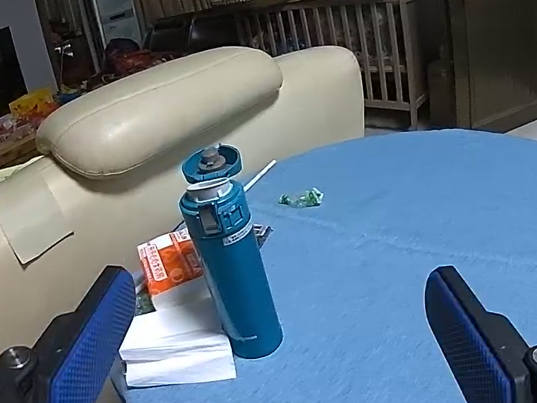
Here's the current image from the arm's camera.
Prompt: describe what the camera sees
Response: A gripper's two blue-padded jaws are over a blue-covered surface with a teal bottle, white tissues, an orange and white pack and a crumpled green wrapper, with a cream sofa behind.

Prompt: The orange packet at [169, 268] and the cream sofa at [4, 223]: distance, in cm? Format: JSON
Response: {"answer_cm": 28.6}

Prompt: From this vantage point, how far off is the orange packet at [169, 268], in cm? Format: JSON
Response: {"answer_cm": 51.3}

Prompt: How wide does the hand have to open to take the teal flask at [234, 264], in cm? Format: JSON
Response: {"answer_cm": 6.1}

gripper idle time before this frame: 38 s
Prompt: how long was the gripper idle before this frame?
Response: 38 s

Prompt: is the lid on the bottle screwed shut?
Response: No, it's flipped open.

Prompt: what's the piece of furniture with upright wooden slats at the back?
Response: It looks like a wooden crib or a similar railed frame.

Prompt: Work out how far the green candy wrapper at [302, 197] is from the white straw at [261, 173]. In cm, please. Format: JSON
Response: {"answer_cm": 15.2}

